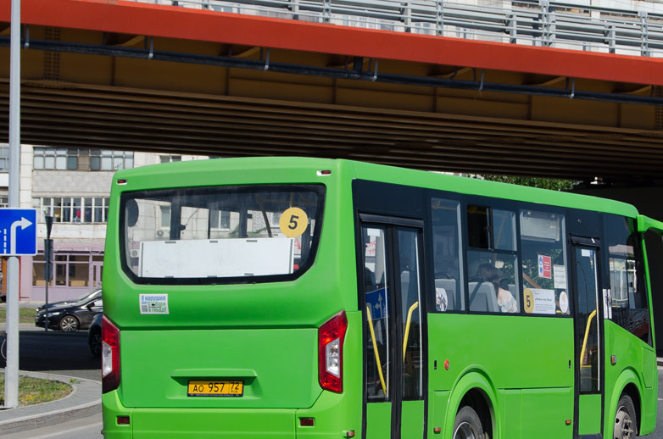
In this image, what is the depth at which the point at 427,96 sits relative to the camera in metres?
29.1

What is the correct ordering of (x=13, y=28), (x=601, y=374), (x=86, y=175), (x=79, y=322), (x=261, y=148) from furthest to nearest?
(x=86, y=175)
(x=79, y=322)
(x=261, y=148)
(x=13, y=28)
(x=601, y=374)

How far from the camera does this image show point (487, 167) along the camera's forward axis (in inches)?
1646

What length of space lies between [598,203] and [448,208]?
3.12m

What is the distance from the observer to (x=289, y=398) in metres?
9.73

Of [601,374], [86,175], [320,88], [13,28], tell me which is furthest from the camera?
[86,175]

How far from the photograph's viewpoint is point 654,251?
15.3 m

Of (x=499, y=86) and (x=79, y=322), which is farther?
(x=79, y=322)

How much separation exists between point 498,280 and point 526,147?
2446cm

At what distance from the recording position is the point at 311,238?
387 inches

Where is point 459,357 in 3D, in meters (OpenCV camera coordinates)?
(1.10, 1.18, 10.99)

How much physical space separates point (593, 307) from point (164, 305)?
5084 millimetres

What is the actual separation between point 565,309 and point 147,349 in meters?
4.54

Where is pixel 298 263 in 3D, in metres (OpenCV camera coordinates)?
(-0.25, 0.33, 9.83)

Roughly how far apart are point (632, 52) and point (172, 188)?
124 feet

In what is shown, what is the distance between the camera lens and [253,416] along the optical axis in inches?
386

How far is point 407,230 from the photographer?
10.6m

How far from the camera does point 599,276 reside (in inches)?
531

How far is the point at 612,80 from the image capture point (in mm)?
30311

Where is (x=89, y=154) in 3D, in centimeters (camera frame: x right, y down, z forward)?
(-1404, -377, 7549)

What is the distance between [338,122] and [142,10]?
7374 millimetres

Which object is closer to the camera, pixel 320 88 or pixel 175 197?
pixel 175 197

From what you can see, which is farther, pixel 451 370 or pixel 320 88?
pixel 320 88
